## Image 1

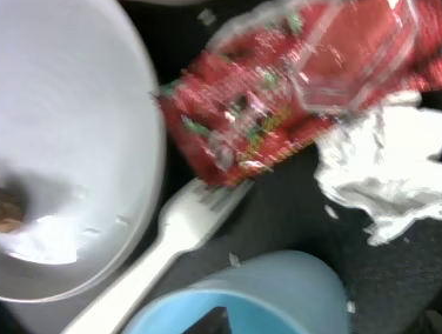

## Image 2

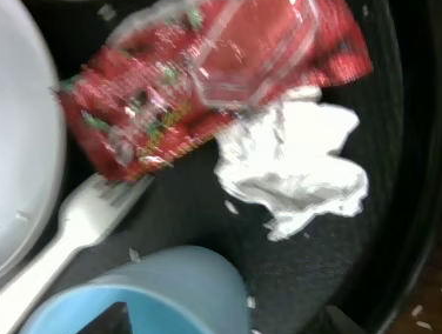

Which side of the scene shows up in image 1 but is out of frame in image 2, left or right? left
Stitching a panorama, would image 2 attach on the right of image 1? yes
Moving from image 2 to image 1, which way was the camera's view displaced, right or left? left
